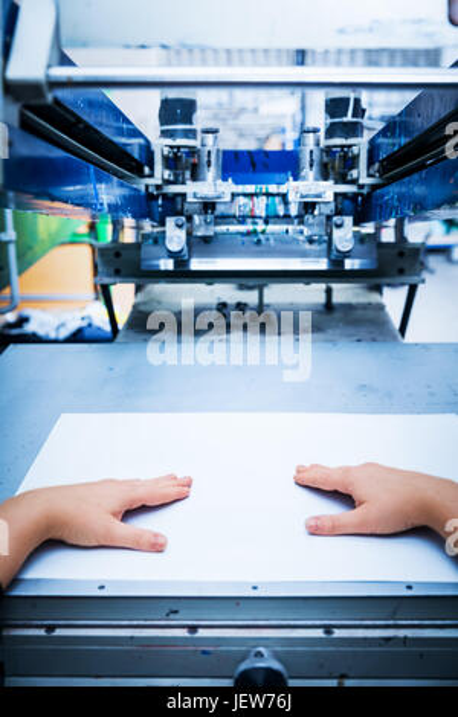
depth to the metal rod at x=408, y=310 (millimetres) = 1517
the cylindrical machine part at x=209, y=156 camera depth (millimetres) = 1305
the metal rod at x=408, y=310 to the cylindrical machine part at x=209, y=156 dist (millimetres) = 560
